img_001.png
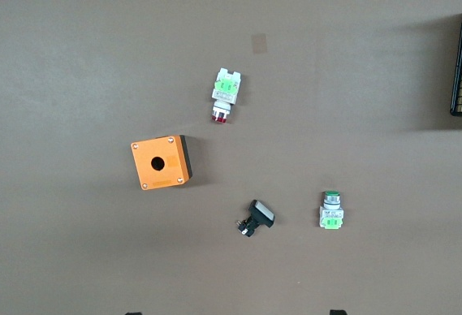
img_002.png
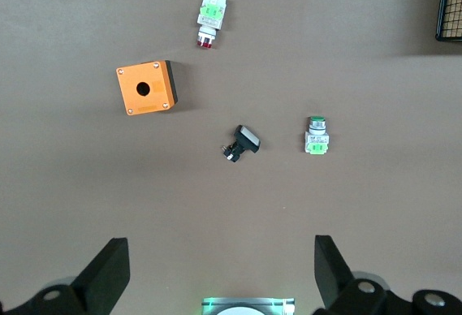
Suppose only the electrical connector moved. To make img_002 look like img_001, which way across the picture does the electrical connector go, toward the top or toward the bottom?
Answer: toward the bottom
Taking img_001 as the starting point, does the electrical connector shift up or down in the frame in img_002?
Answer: up
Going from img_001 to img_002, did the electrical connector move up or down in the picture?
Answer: up
